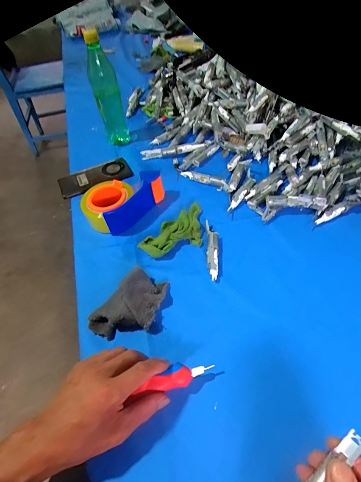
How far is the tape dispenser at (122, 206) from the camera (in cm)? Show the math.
Edges: (82, 212), (164, 190)
Actual size ~ 17.3 cm
Size in pixels = sqrt((164 - 82)**2 + (212 - 190)**2) = 85 px
Focal length ~ 260 px
Distance = focal length * actual size / size in pixels = 260 * 17.3 / 85 = 52.9 cm
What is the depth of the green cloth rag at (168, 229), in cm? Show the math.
Edges: (140, 249), (201, 209)
Actual size ~ 13.6 cm
Size in pixels = sqrt((201 - 140)**2 + (249 - 209)**2) = 73 px
Distance = focal length * actual size / size in pixels = 260 * 13.6 / 73 = 48.4 cm
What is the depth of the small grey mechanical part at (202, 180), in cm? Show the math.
Edges: (181, 172), (229, 188)
Actual size ~ 11.4 cm
Size in pixels = sqrt((229 - 181)**2 + (188 - 172)**2) = 51 px
Distance = focal length * actual size / size in pixels = 260 * 11.4 / 51 = 58.1 cm
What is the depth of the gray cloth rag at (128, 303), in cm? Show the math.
Edges: (162, 282), (108, 340)
Actual size ~ 12.2 cm
Size in pixels = sqrt((162 - 108)**2 + (340 - 282)**2) = 79 px
Distance = focal length * actual size / size in pixels = 260 * 12.2 / 79 = 40.2 cm
